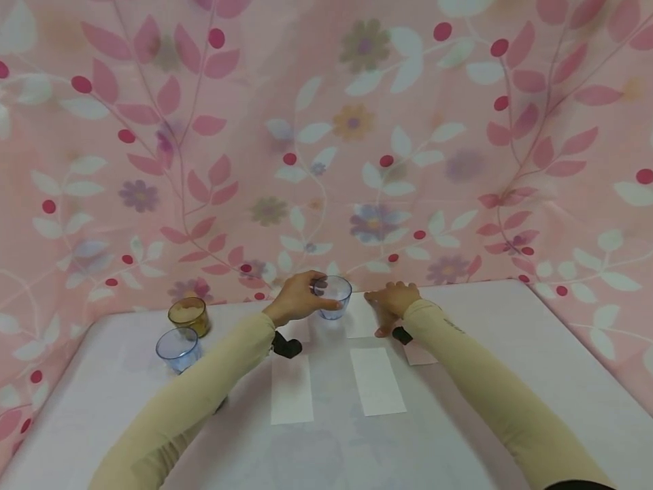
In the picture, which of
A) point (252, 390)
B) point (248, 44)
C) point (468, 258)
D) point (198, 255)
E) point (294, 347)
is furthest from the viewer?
point (468, 258)

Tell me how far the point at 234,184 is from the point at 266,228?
0.132m

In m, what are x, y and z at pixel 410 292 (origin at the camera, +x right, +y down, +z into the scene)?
(0.158, 0.100, 0.611)

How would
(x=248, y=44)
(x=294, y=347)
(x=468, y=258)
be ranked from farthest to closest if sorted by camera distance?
1. (x=468, y=258)
2. (x=294, y=347)
3. (x=248, y=44)

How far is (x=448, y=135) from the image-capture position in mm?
560

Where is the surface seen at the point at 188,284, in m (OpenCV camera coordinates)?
(-0.309, 0.099, 0.694)

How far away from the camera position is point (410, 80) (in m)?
0.500

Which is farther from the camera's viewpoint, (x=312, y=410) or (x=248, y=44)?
(x=312, y=410)

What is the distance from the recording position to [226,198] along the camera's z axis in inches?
21.36

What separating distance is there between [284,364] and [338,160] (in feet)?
1.415

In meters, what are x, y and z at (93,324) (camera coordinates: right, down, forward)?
(-0.510, 0.193, 0.665)

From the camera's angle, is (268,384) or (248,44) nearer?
(248,44)

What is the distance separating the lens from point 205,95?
17.29 inches

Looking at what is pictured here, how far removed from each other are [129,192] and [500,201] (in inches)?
27.90

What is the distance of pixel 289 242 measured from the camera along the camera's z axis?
0.658m

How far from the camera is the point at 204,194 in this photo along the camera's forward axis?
520 mm

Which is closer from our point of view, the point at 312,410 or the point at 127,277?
the point at 312,410

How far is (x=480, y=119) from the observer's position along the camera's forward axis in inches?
21.51

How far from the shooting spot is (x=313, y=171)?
0.575 meters

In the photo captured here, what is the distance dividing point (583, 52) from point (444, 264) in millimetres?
449

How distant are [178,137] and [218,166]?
81 millimetres

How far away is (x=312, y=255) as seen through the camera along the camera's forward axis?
683 millimetres

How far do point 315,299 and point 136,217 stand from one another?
38.3cm
